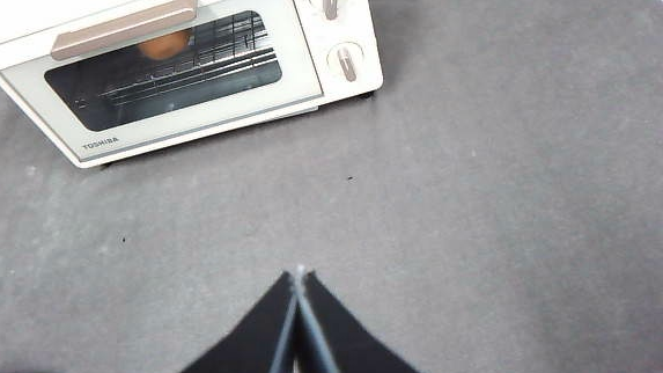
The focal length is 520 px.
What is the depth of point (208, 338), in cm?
45.7
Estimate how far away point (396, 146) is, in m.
0.537
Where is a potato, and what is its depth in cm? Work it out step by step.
Position in the image: (162, 46)
Edges: (142, 54), (189, 40)
Apparent size = √((189 − 142)² + (54 − 40)²) = 49 px
True size ≈ 4.7 cm
Distance from the camera = focal length × true size ÷ apparent size = 520 × 4.7 ÷ 49 = 49.9 cm
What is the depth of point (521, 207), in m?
0.457
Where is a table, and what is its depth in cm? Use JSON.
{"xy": [478, 196], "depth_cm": 47.5}
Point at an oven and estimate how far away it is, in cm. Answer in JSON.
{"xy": [189, 109], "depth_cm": 55.7}
